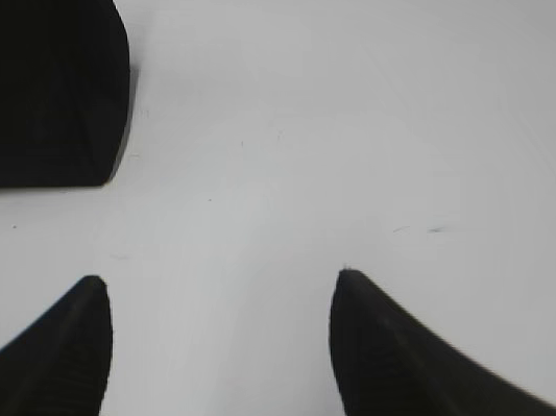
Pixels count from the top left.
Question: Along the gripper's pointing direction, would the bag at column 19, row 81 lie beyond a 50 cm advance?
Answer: no

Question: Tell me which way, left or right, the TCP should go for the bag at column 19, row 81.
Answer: left

